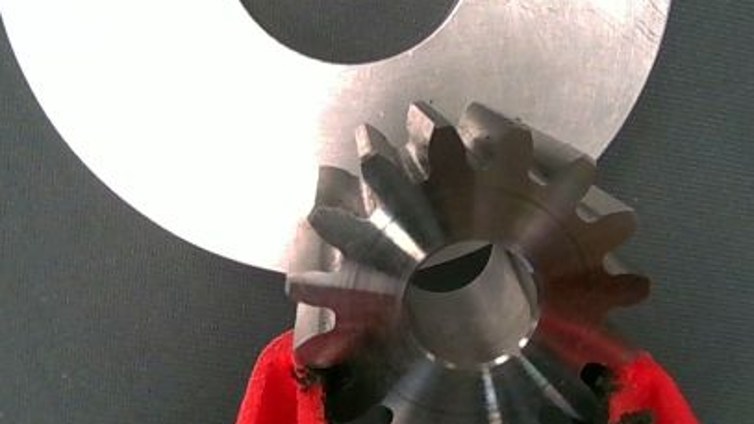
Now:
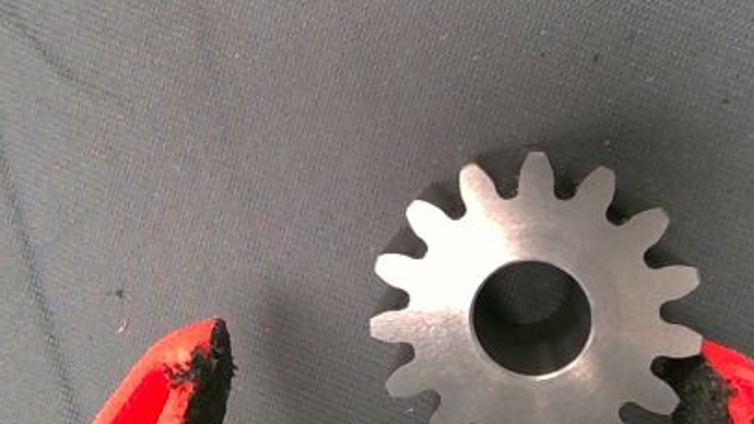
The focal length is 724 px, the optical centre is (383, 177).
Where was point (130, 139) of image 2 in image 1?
out of view
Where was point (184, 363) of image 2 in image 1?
on the gripper
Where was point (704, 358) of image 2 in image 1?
on the gripper
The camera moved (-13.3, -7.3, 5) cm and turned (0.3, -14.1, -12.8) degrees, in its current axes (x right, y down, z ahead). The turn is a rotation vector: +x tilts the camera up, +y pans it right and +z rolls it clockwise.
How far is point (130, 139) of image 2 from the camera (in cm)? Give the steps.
In image 1: out of view, so can't triangulate
Depth by eye ≈ 12.0 cm
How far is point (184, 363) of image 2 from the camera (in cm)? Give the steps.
In image 1: it moves with the camera, so can't triangulate
Depth by eye ≈ 8.4 cm
